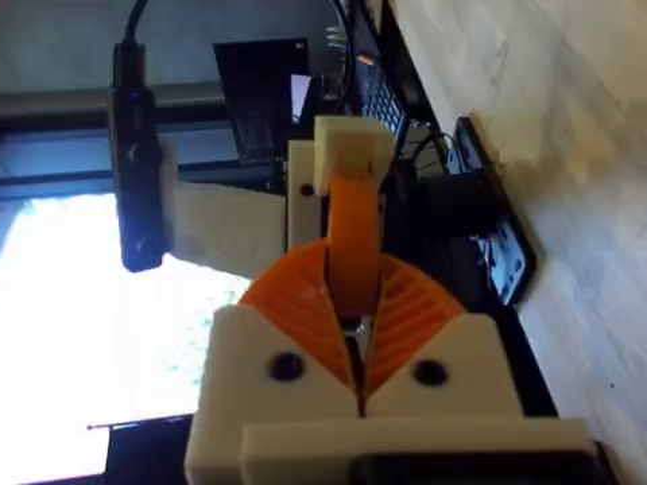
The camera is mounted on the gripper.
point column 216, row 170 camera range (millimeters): 3294
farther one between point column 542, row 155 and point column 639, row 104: point column 542, row 155
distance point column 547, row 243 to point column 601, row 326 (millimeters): 80
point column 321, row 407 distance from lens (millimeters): 132
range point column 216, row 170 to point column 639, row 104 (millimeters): 3186
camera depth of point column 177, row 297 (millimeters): 3056
